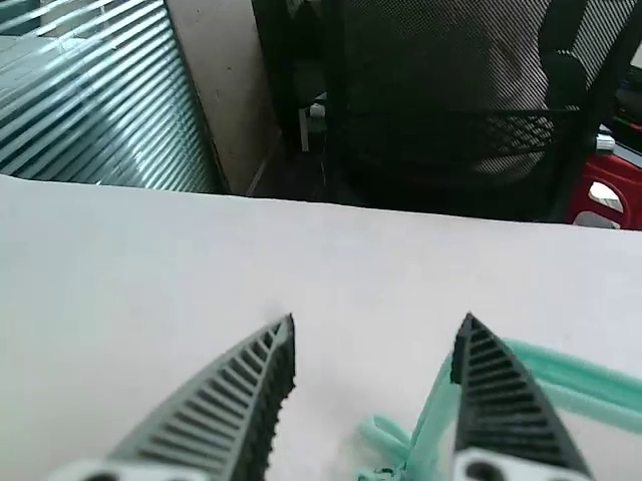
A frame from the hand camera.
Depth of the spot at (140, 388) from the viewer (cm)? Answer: 31.3 cm
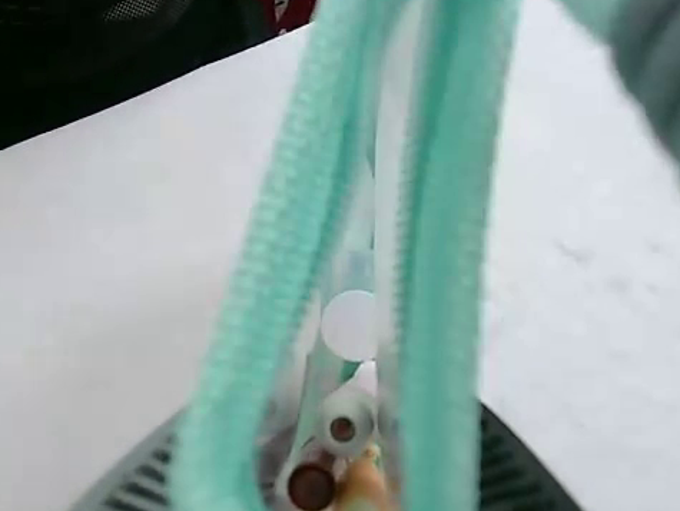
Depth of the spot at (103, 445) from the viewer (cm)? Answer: 27.1 cm
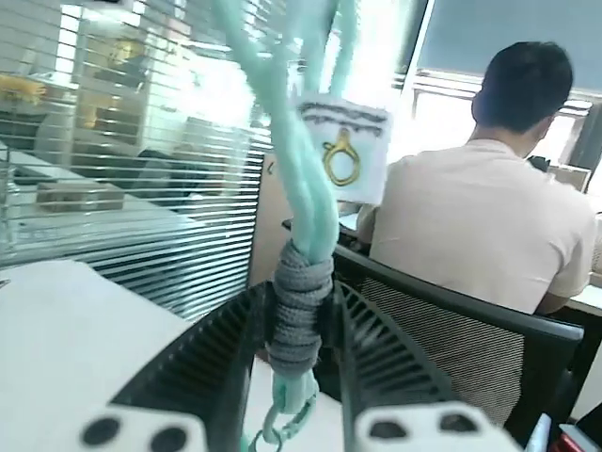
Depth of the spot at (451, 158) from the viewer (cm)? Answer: 87.1 cm
